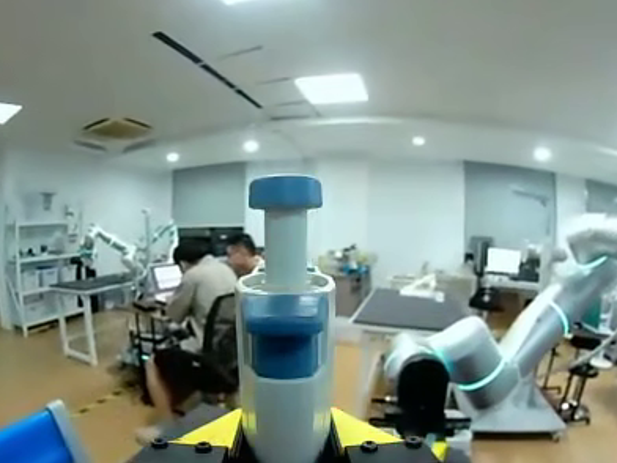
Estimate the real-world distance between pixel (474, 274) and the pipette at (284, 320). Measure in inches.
The distance is about 204.1 inches.

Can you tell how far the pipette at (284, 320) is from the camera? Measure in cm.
7.9 centimeters, roughly.

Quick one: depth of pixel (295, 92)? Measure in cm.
315.7 centimeters.

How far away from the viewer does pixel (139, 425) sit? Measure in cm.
Pixel (139, 425) sits about 166.6 centimeters away.

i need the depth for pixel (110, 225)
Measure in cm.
Close to 474.8 centimeters.

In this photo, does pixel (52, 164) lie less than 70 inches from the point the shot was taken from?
No.

